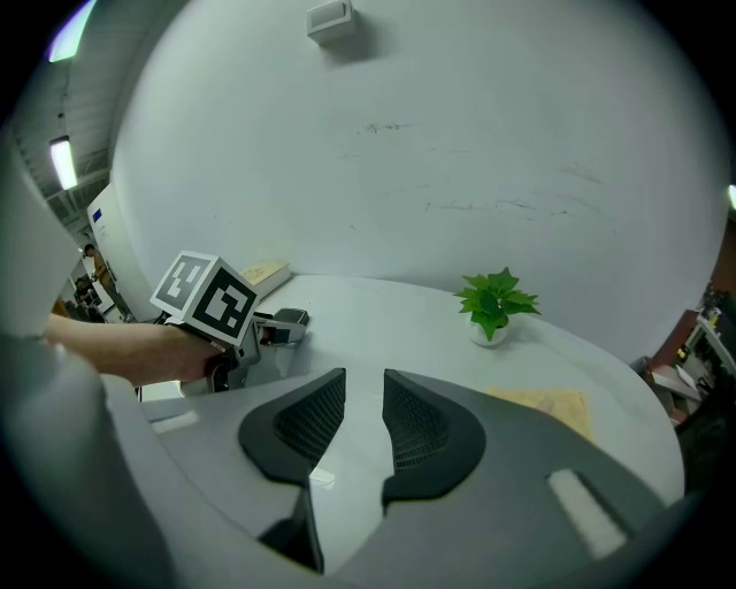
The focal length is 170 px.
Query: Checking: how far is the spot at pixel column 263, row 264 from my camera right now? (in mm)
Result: 462 mm
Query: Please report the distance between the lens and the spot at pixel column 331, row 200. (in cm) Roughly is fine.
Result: 35 cm
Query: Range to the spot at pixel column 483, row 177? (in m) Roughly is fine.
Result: 0.25 m
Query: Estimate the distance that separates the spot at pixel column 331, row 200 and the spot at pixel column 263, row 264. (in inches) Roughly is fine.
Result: 11 in
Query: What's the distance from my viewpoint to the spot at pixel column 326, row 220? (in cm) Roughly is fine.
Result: 37 cm
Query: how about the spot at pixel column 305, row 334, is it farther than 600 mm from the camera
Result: no
